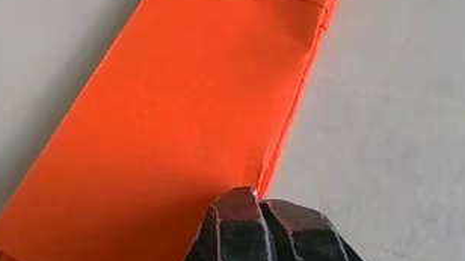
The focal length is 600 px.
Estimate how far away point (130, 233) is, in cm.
9.7
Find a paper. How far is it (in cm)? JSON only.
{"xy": [181, 116], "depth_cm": 10.9}
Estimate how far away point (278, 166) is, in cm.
10.4
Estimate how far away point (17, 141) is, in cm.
9.9
